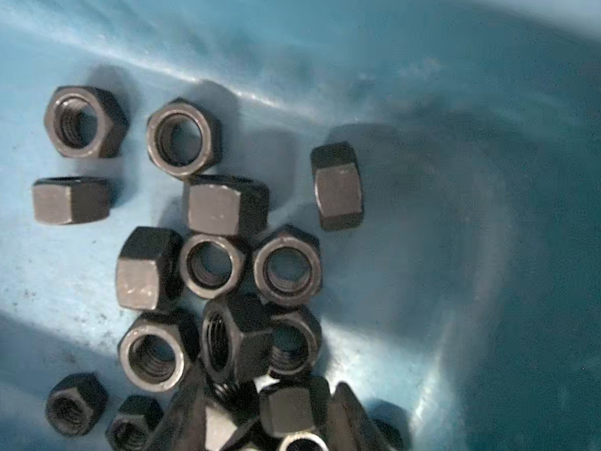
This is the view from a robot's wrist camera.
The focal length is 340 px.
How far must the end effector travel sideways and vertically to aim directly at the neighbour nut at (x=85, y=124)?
5.8 centimetres to the left / 6.2 centimetres up
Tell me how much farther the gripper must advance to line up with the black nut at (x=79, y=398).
Roughly 1.8 centimetres
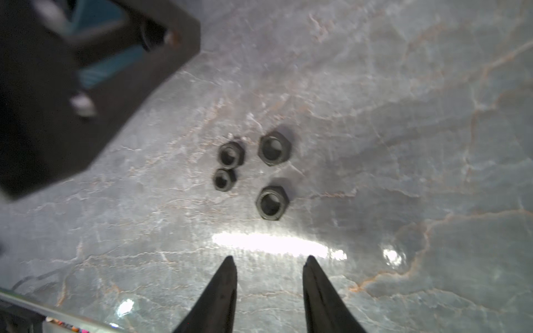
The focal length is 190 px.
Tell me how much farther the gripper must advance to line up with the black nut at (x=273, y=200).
Roughly 6.2 centimetres
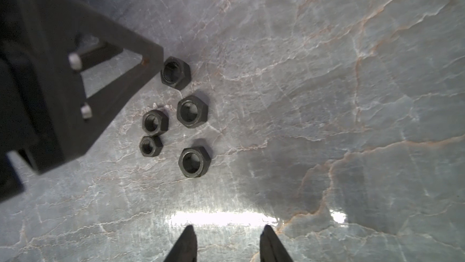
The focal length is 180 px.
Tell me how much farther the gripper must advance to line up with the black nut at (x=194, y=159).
Roughly 7.2 centimetres
